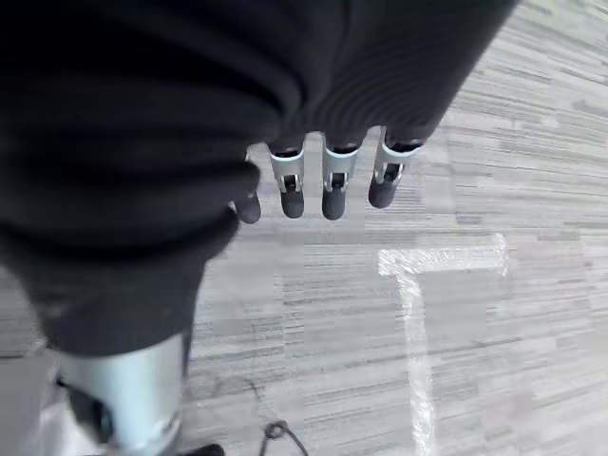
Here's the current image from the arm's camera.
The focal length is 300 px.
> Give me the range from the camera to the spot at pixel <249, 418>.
50.0 centimeters
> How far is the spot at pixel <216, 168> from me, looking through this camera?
6.6 centimeters
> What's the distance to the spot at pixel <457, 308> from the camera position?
63.9 centimeters
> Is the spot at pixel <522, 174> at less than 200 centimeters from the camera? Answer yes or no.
yes
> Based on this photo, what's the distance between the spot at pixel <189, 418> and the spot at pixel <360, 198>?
49.6 centimeters
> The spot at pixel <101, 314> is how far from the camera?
9.1 centimeters
